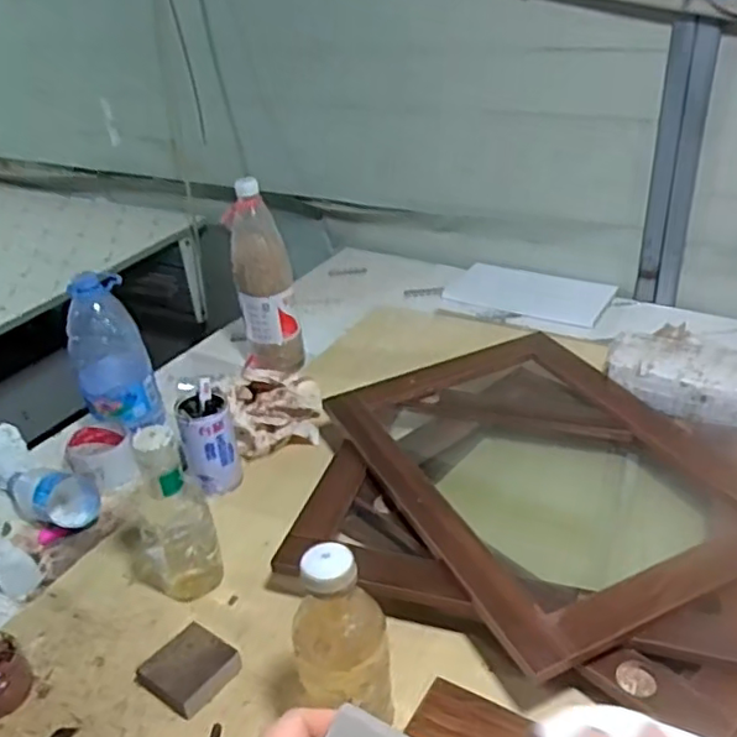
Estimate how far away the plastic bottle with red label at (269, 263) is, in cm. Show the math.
Edges: (247, 176), (278, 372)
Physical span: about 29.6 cm
Span in pixels = sqrt((278 - 247)^2 + (372 - 176)^2) = 198 px
Focal length: about 720 px
Depth = focal length * physical span / span in pixels = 720 * 29.6 / 198 = 107.6 cm
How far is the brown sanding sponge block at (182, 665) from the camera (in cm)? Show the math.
Edges: (159, 700), (221, 638)
Physical span: about 8.3 cm
Span in pixels = sqrt((221 - 159)^2 + (700 - 638)^2) = 88 px
Depth = focal length * physical span / span in pixels = 720 * 8.3 / 88 = 67.9 cm
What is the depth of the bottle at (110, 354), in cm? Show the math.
Edges: (80, 274), (134, 433)
Physical span: about 22.2 cm
Span in pixels = sqrt((134 - 80)^2 + (433 - 274)^2) = 168 px
Depth = focal length * physical span / span in pixels = 720 * 22.2 / 168 = 95.1 cm
